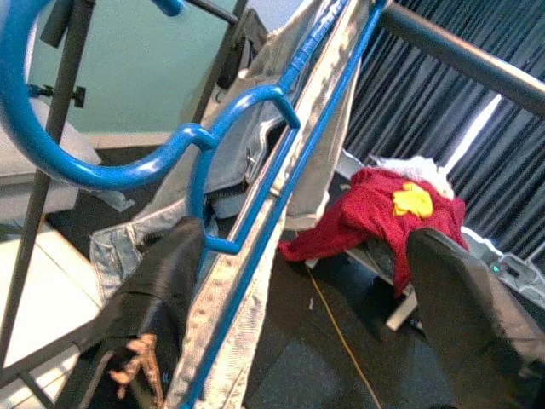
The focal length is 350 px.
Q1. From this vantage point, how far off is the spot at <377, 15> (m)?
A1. 0.247 meters

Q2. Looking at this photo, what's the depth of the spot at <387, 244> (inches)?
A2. 54.9 inches

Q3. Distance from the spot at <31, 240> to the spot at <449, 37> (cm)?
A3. 58.9 centimeters

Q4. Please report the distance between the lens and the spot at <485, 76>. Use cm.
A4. 24.9 centimeters

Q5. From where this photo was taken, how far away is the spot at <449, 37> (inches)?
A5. 10.0 inches

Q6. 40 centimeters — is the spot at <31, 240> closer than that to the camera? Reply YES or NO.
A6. NO

